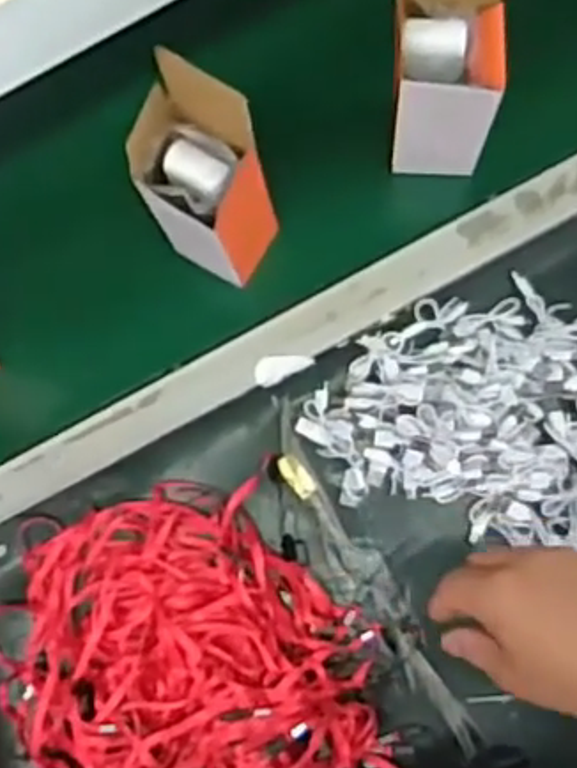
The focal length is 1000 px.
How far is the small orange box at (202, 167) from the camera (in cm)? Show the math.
Endpoints: (164, 47), (224, 281)
Physical size ≈ 16.0 cm
Size in pixels = sqrt((224 - 164)^2 + (281 - 47)^2) = 242 px
Depth = focal length * physical size / size in pixels = 1000 * 16.0 / 242 = 66.1 cm
